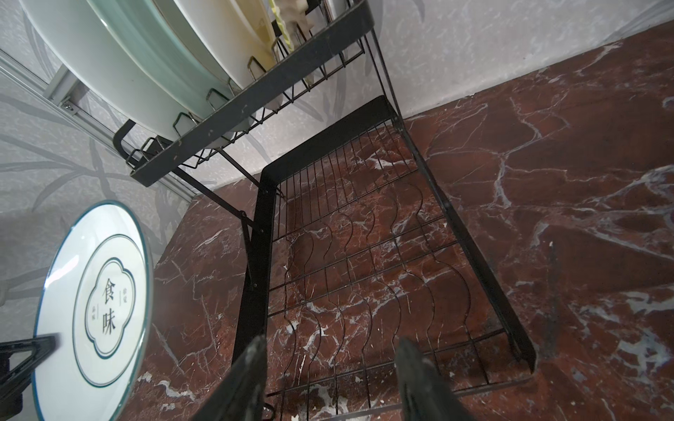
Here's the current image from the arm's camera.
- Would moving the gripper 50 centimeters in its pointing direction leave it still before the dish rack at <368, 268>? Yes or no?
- No
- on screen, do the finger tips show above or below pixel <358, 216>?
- Below
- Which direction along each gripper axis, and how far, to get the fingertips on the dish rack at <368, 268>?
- 54 millimeters to the right / 128 millimeters down / 206 millimeters forward
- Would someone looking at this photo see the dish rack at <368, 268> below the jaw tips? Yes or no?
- No
